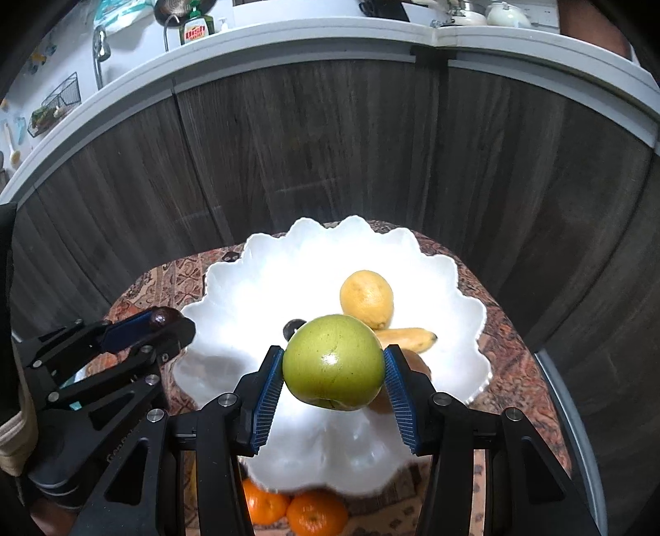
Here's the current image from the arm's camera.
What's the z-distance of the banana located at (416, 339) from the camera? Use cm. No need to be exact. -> 23
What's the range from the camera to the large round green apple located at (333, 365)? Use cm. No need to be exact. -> 10
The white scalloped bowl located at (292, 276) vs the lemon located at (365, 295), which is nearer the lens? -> lemon
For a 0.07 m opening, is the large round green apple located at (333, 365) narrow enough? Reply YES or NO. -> YES.
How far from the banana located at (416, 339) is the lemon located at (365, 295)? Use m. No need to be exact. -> 0.06
